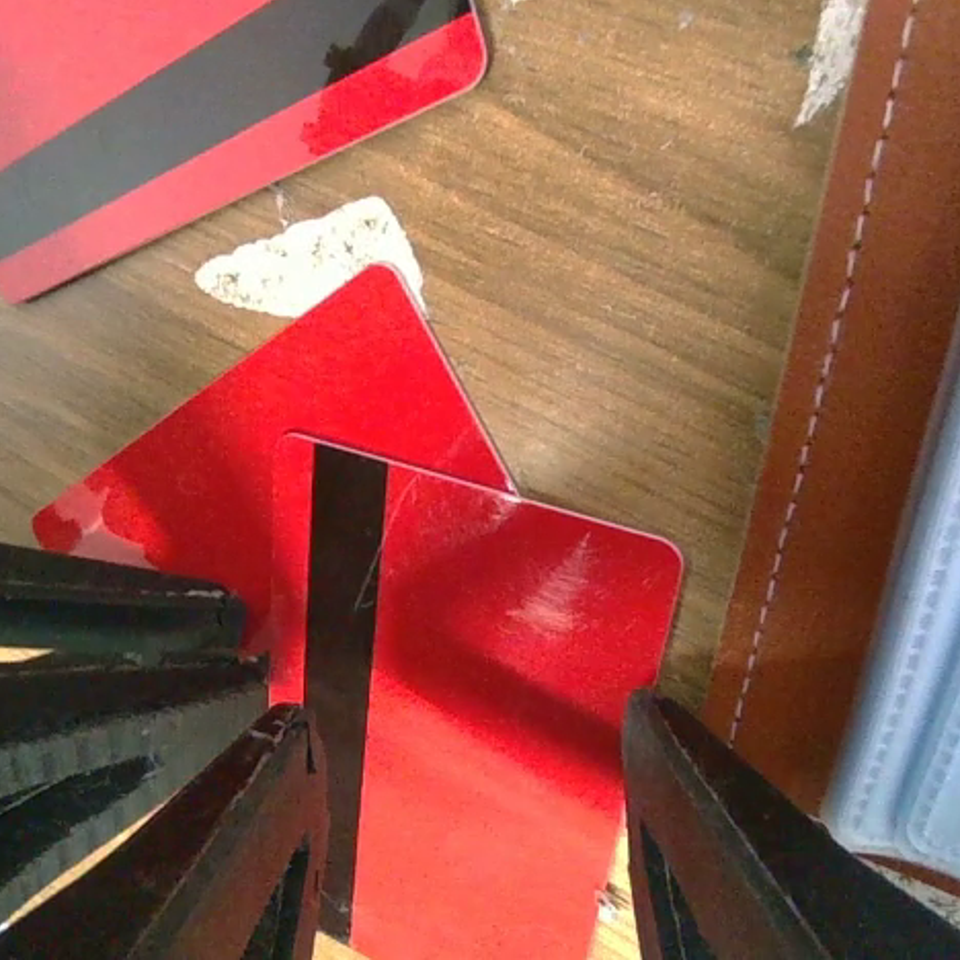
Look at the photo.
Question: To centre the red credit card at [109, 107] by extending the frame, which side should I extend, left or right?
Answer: left

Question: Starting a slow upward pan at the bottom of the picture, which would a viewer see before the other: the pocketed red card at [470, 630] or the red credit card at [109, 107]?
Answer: the pocketed red card

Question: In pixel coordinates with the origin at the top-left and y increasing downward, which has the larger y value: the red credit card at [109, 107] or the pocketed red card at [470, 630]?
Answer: the pocketed red card

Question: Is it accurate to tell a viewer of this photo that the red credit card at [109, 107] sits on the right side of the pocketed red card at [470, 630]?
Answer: no

